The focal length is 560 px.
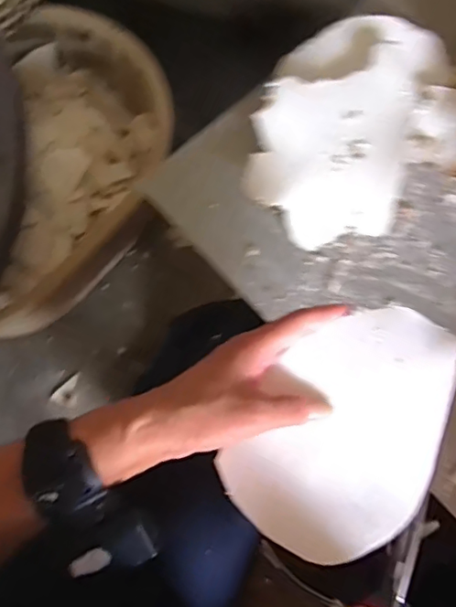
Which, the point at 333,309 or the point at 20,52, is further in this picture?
the point at 20,52

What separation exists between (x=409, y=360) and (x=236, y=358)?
4.86 inches

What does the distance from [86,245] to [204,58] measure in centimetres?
39.5

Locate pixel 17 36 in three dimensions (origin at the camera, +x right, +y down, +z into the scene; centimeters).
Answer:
(-34.4, -43.8, 88.4)

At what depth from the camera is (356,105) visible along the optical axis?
19.68 inches

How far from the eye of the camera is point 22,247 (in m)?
0.78

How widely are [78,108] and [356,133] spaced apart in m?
0.59

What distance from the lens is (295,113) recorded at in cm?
49.8

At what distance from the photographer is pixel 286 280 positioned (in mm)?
491

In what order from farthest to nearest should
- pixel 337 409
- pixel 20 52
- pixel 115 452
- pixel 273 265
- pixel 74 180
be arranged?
pixel 20 52
pixel 74 180
pixel 273 265
pixel 337 409
pixel 115 452

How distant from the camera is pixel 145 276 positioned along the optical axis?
107.1cm

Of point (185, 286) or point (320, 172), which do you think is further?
point (185, 286)

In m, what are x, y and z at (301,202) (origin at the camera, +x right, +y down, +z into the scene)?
(0.067, -0.092, 0.498)

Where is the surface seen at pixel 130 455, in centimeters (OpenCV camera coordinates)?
(-5.6, 8.7, 33.1)

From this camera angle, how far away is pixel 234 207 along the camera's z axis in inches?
19.98

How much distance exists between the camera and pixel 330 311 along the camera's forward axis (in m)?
0.39

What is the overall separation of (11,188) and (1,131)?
0.300ft

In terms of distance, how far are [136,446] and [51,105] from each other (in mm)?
778

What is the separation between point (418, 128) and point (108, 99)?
61.0 cm

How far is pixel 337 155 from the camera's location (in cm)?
49.7

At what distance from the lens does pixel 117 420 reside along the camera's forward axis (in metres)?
0.33

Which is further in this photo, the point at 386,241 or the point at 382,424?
the point at 386,241

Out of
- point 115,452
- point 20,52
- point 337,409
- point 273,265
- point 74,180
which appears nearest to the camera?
point 115,452
